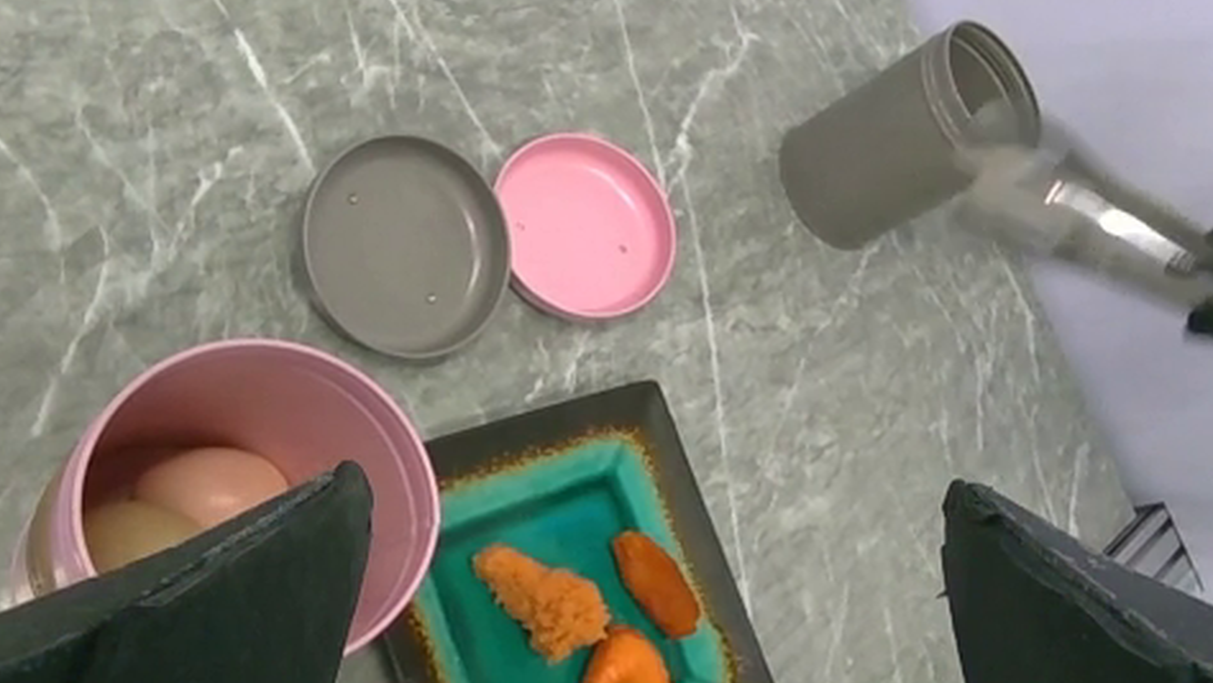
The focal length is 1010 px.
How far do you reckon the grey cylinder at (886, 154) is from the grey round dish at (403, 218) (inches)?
Just about 12.9 in.

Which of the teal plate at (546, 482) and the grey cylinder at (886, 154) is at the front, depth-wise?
Closer: the teal plate

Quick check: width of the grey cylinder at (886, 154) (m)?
It's about 0.096 m across.

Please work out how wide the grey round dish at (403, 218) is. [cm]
Around 10.5 cm across.

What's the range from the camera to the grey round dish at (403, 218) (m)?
About 0.516 m from the camera.

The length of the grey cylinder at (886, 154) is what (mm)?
That's around 186 mm.

